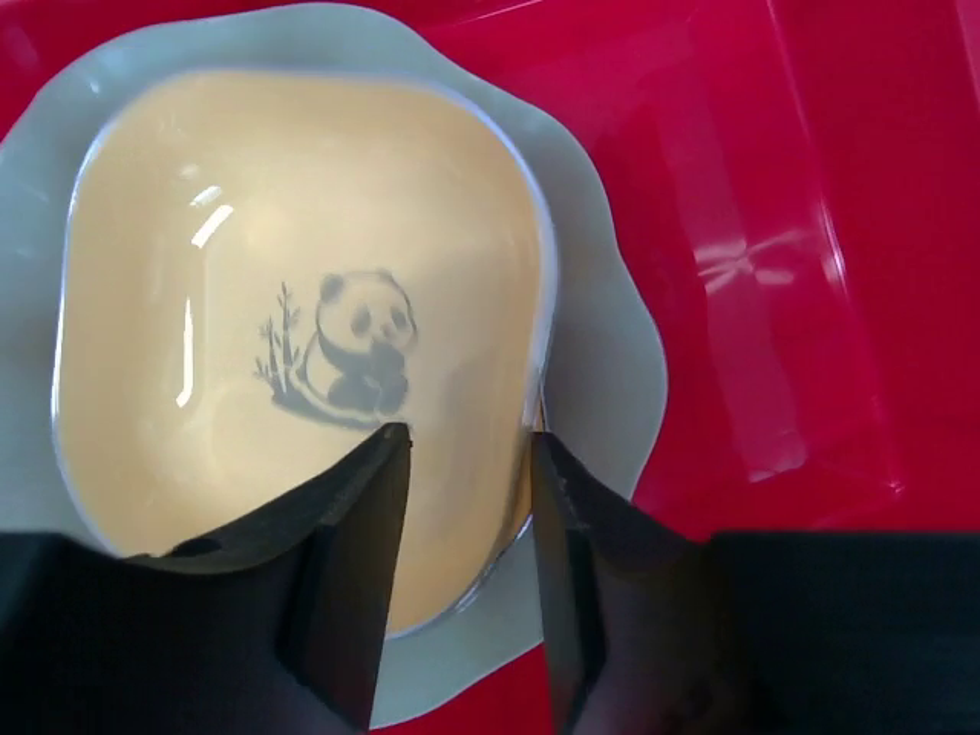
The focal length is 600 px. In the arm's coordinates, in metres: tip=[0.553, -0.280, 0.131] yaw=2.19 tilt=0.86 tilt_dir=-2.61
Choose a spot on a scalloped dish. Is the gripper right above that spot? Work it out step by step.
Scalloped dish: at (605, 352)
Where the gripper would land: (459, 422)
Offset right in the image ≈ 0.049 m
Offset up in the image ≈ 0.023 m
Image right, in the arm's axes = (cos(yaw), sin(yaw)) = (cos(2.19), sin(2.19)) = (-0.580, 0.814)
Image up, in the arm's axes = (-sin(yaw), cos(yaw)) = (-0.814, -0.580)
Move = offset right × image right + offset up × image up = 0.049 × (-0.580, 0.814) + 0.023 × (-0.814, -0.580) = (-0.047, 0.027) m
Goal = tip + move = (0.553, -0.280) + (-0.047, 0.027) = (0.506, -0.253) m
Distance to move = √((-0.047)² + 0.027²) = 0.054 m
Lined up (within 0.02 m)? 0.054 ≥ 0.02, so no
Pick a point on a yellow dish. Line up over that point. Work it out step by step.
Yellow dish: at (276, 276)
Where the gripper would land: (459, 422)
Offset right in the image ≈ -0.058 m
Offset up in the image ≈ 0.046 m
Image right, in the arm's axes = (cos(yaw), sin(yaw)) = (cos(2.19), sin(2.19)) = (-0.580, 0.814)
Image up, in the arm's axes = (-sin(yaw), cos(yaw)) = (-0.814, -0.580)
Move = offset right × image right + offset up × image up = -0.058 × (-0.580, 0.814) + 0.046 × (-0.814, -0.580) = (-0.004, -0.074) m
Goal = tip + move = (0.553, -0.280) + (-0.004, -0.074) = (0.549, -0.354) m
Distance to move = √((-0.004)² + (-0.074)²) = 0.074 m
Lined up to begin with (within 0.02 m)? 0.074 ≥ 0.02, so no
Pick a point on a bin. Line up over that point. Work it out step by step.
Bin: at (797, 230)
Where the gripper would land: (459, 422)
Offset right in the image ≈ 0.147 m
Offset up in the image ≈ 0.076 m
Image right, in the arm's axes = (cos(yaw), sin(yaw)) = (cos(2.19), sin(2.19)) = (-0.580, 0.814)
Image up, in the arm's axes = (-sin(yaw), cos(yaw)) = (-0.814, -0.580)
Move = offset right × image right + offset up × image up = 0.147 × (-0.580, 0.814) + 0.076 × (-0.814, -0.580) = (-0.147, 0.076) m
Goal = tip + move = (0.553, -0.280) + (-0.147, 0.076) = (0.406, -0.204) m
Distance to move = √((-0.147)² + 0.076²) = 0.165 m
Lined up to begin with (within 0.02 m)? 0.165 ≥ 0.02, so no
